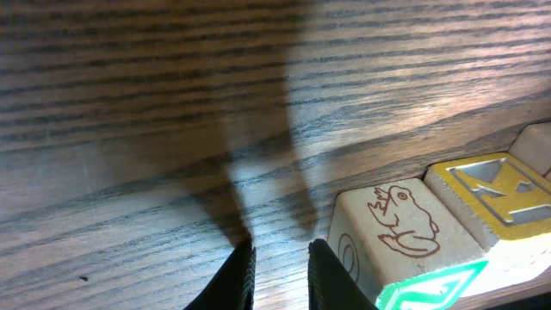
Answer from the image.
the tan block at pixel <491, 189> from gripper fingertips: 7.0 cm
